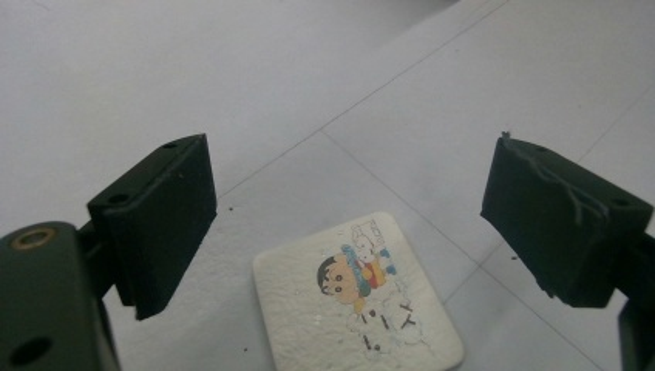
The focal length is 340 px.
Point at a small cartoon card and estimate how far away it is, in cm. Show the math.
Position in the image: (356, 317)
Edge pixels: (270, 340), (430, 284)
Apparent size = sqrt((430 - 270)^2 + (340 - 284)^2) = 170 px
True size ≈ 5.9 cm
Distance from the camera = focal length * true size / apparent size = 340 * 5.9 / 170 = 11.8 cm
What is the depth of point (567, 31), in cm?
19.1
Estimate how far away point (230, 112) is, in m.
0.179
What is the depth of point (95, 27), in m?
0.236
